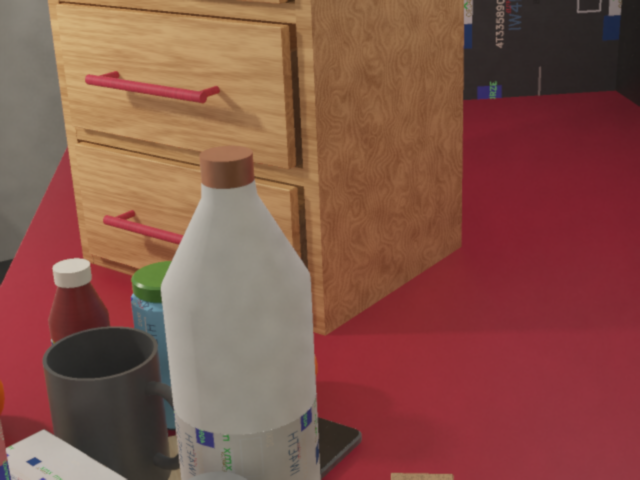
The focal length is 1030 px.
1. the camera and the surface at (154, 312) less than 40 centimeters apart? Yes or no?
no
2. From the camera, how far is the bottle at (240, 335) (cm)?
57.4 centimeters
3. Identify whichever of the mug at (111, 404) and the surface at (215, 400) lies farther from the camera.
the mug at (111, 404)
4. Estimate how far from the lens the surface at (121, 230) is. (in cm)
117.1 centimeters
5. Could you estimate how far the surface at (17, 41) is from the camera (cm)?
300.8 centimeters
